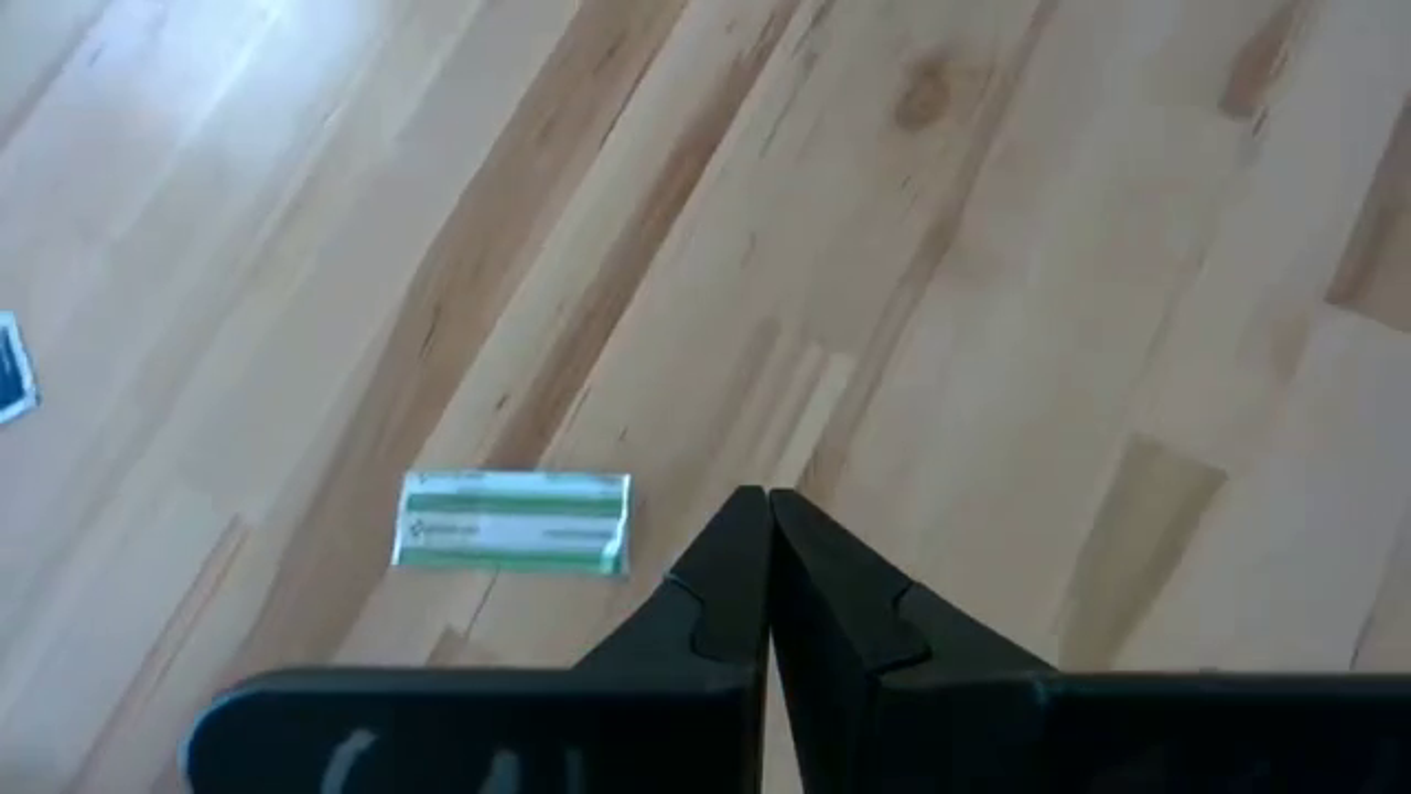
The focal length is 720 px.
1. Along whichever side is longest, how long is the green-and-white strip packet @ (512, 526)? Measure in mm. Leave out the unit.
90
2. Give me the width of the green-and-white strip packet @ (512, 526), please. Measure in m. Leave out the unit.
0.036
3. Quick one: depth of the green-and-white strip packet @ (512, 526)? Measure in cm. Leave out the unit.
26.2
